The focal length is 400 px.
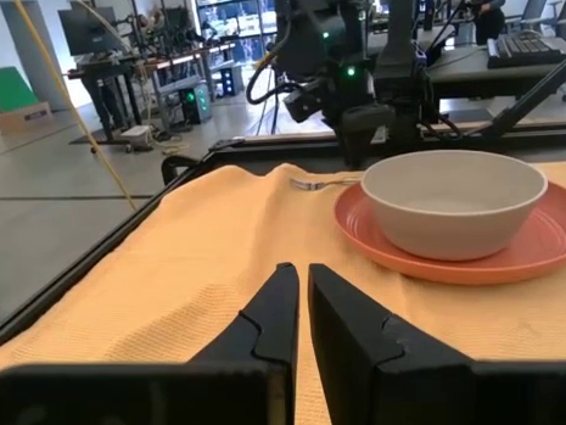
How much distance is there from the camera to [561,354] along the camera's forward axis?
0.278 meters

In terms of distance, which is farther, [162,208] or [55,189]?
[55,189]

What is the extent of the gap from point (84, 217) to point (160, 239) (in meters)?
2.757

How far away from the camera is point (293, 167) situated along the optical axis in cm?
64.7

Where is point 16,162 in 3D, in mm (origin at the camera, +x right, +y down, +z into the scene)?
(-3204, -599, 4580)

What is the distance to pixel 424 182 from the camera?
1.609 ft

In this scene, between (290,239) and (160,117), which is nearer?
(290,239)

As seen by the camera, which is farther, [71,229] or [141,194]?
[141,194]

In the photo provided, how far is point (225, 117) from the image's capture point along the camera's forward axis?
521.0 centimetres

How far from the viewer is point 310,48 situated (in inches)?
18.50

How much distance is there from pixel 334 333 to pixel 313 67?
0.452 meters

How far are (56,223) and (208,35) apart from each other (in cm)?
342.9

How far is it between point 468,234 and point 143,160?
4.115 m

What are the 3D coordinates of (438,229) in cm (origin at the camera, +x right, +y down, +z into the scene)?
(14.0, 1.5, 35.8)

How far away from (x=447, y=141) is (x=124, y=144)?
4.565m

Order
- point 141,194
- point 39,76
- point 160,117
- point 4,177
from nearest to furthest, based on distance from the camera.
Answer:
point 141,194, point 4,177, point 160,117, point 39,76

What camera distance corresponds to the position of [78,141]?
16.600ft

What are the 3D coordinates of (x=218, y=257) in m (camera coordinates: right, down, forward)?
(-0.072, 0.050, 0.434)

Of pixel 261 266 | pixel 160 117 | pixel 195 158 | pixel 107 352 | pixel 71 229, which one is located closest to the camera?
pixel 107 352

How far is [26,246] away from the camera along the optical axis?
101.69 inches

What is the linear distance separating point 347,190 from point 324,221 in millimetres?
51

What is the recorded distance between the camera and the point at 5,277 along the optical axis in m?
2.264

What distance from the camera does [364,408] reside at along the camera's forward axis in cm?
6.4
